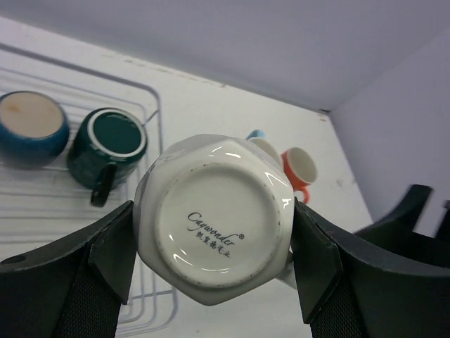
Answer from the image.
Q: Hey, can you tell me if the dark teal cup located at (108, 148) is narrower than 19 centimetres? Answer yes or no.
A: Yes.
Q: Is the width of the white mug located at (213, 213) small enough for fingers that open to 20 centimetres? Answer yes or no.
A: Yes.
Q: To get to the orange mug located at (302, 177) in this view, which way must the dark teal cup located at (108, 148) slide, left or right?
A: Right.
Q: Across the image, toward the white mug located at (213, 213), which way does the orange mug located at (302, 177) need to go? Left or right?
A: Left.
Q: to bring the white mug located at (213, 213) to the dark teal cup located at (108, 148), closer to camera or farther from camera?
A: Farther.
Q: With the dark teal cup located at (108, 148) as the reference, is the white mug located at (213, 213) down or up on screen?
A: Down.
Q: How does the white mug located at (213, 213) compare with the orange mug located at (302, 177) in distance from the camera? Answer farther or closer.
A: Closer.
